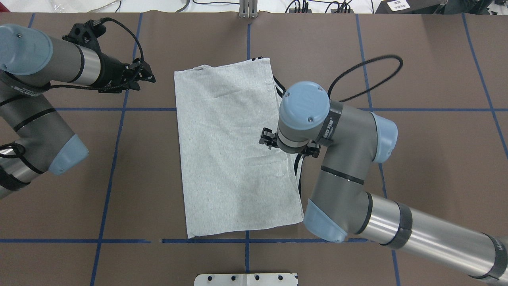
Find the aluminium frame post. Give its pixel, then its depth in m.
(247, 8), 0.993 m
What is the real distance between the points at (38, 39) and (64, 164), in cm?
21.6
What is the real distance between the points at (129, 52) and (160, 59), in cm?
11.5
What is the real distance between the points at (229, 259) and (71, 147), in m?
0.463
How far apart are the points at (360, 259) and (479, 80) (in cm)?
74.0
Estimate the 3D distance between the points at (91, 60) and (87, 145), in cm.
41.4
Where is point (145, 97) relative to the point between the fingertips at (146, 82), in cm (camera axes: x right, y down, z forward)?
-6.6, 1.2, 16.4
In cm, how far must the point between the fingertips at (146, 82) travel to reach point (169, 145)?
20.5
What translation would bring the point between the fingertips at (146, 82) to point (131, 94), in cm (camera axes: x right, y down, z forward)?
-11.6, 0.3, 16.9
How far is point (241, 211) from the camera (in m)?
0.773
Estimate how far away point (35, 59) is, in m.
0.438
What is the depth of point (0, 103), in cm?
47.4
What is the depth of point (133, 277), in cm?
71.8
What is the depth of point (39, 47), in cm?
43.7
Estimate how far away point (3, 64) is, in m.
0.424
